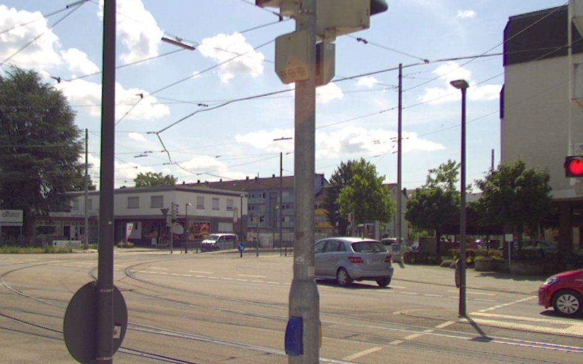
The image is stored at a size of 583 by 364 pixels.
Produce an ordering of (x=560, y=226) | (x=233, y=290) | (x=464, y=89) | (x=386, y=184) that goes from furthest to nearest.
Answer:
(x=386, y=184), (x=560, y=226), (x=233, y=290), (x=464, y=89)

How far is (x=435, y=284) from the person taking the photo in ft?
69.7

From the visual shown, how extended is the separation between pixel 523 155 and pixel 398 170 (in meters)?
8.22

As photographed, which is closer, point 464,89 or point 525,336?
point 525,336

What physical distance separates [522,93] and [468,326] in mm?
23517

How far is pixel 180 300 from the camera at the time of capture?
13.4 m

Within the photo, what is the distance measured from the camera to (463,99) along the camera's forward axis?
12953 millimetres

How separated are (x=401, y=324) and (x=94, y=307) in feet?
20.0

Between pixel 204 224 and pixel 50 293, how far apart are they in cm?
5671

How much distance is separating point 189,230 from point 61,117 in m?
19.1

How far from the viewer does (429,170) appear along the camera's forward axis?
199ft

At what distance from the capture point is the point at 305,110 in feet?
10.1

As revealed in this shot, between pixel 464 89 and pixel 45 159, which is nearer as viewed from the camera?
pixel 464 89

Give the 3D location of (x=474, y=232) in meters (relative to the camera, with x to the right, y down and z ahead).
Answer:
(11.04, 3.06, 38.22)

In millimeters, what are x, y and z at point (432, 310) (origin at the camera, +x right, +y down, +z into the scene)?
(2910, 2641, 12875)

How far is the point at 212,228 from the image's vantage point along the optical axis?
72.2 metres

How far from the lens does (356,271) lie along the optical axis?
19.0 metres

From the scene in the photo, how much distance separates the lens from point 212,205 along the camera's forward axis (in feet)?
237

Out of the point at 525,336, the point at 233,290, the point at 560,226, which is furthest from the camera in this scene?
the point at 560,226

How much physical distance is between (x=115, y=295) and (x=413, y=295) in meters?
8.21

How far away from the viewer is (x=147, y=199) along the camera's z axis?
68747 millimetres

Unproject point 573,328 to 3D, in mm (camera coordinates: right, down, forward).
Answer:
(4720, 2438, 10729)

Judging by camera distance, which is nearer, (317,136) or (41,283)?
(317,136)
